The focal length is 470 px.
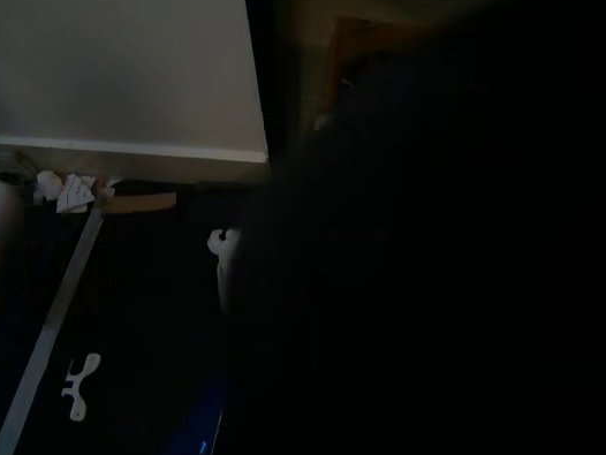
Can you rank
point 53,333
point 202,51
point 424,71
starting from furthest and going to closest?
point 53,333 → point 202,51 → point 424,71

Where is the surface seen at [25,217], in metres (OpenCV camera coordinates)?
(-0.496, -0.019, 0.855)

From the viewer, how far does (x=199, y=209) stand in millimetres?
820

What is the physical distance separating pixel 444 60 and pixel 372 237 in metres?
0.043

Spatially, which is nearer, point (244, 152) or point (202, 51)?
point (202, 51)

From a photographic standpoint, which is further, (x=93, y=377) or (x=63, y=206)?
(x=63, y=206)

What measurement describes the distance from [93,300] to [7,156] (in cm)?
32.1

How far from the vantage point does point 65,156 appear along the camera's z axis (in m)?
0.843

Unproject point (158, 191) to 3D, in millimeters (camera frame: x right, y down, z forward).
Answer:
(-261, -64, 854)

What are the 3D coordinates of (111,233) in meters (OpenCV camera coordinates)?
(-0.335, 0.010, 0.830)

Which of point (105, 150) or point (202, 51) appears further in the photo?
point (105, 150)

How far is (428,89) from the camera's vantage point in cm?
10.1

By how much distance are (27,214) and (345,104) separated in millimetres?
898

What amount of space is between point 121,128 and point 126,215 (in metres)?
0.157

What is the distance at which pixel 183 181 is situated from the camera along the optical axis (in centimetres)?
85.0

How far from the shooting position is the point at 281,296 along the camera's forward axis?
10.7 centimetres

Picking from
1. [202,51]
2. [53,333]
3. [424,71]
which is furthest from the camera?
[53,333]

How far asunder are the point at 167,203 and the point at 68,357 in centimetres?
29.0

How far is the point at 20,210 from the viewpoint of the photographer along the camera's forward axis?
2.829 ft

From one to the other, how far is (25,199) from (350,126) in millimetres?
920

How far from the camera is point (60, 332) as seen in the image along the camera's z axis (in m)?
0.752

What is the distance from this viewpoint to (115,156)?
82.6 centimetres

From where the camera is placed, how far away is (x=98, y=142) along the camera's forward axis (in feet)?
2.681
